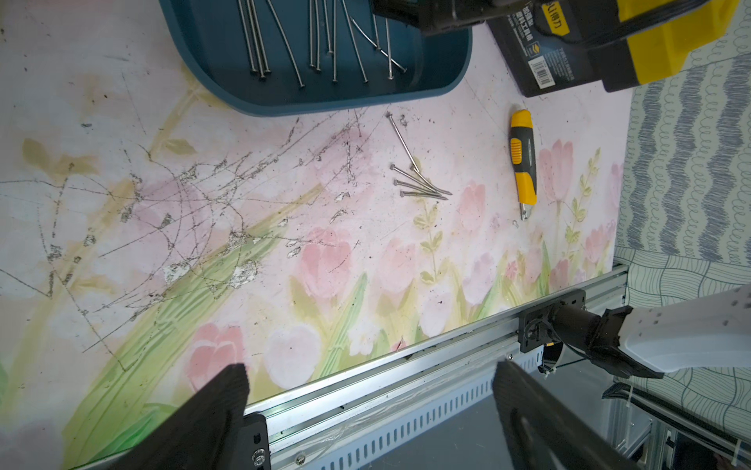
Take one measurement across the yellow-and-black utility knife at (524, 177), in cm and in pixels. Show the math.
Real span ≈ 15.5 cm
Endpoints: (518, 111), (529, 217)
Span in the image = √((529 − 518)² + (217 − 111)²) = 107 px
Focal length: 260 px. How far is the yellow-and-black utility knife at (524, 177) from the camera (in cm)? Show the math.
Depth = focal length × real span / span in the image = 260 × 15.5 / 107 = 37.7 cm
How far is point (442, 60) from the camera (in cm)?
27.5
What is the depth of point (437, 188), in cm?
33.6
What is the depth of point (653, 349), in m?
0.328
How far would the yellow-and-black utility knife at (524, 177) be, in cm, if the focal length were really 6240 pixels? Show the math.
Depth = focal length × real span / span in the image = 6240 × 15.5 / 107 = 903.9 cm
